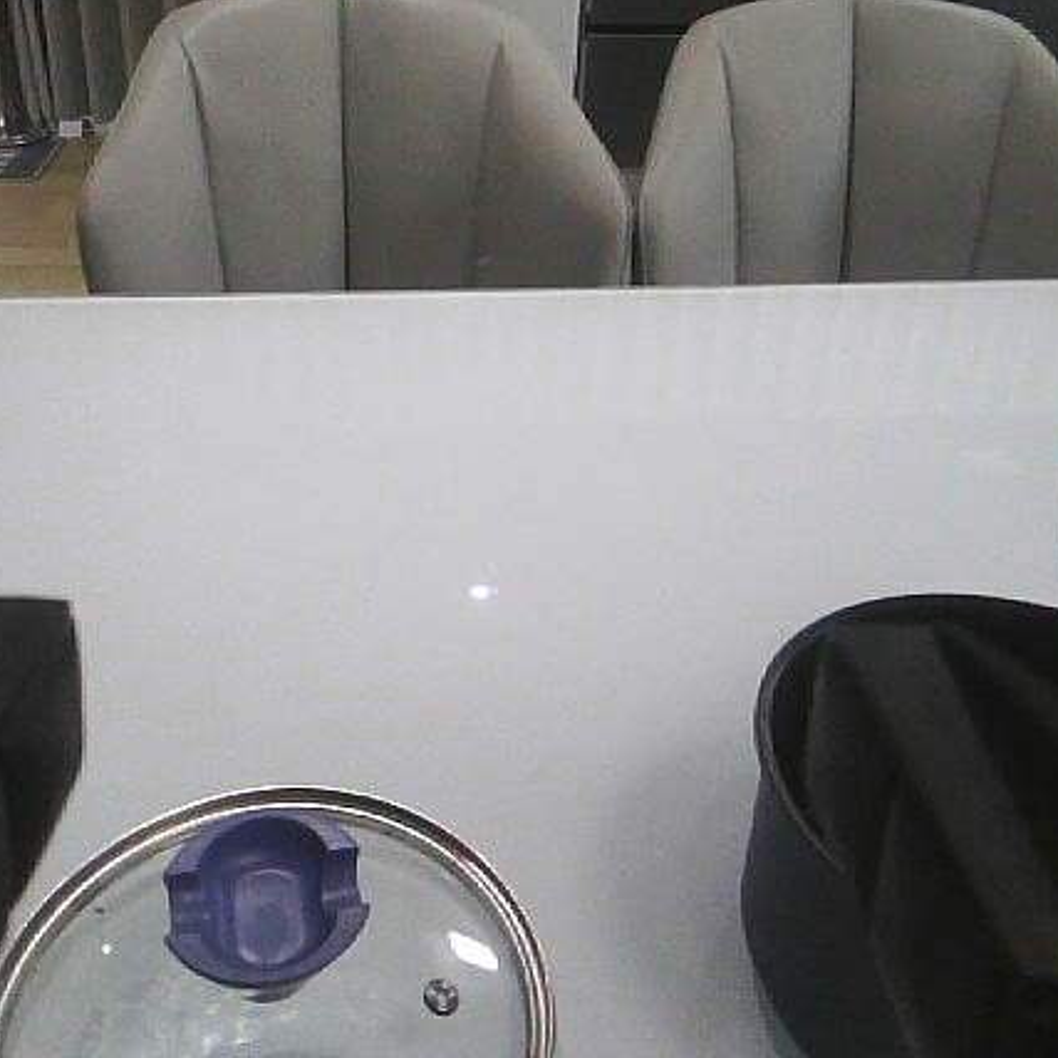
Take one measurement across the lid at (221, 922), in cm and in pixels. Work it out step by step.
Physical size ≈ 16.3 cm
Opposite edges: (28, 922), (526, 922)
Size in the image = 526 - 28 = 498 px
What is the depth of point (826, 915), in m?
0.33
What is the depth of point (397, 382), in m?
0.77
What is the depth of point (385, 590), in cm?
57.4
